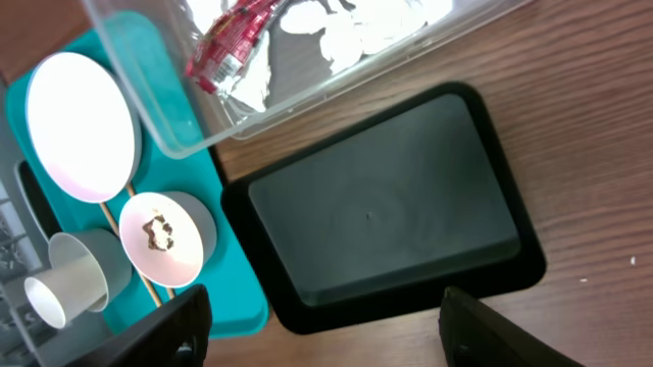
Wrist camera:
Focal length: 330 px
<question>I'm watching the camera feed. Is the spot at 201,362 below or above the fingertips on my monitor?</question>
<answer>below</answer>
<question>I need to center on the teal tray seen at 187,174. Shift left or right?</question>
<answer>left</answer>
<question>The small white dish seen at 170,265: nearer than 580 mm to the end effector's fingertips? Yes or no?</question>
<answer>yes</answer>
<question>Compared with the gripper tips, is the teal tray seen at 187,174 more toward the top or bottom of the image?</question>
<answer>top</answer>
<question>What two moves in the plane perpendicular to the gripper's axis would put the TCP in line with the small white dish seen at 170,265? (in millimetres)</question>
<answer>194 mm to the left, then 197 mm down</answer>
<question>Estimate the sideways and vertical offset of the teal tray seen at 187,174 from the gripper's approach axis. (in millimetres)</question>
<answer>170 mm to the left, then 90 mm down</answer>
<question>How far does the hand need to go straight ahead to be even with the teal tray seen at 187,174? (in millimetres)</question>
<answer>302 mm</answer>
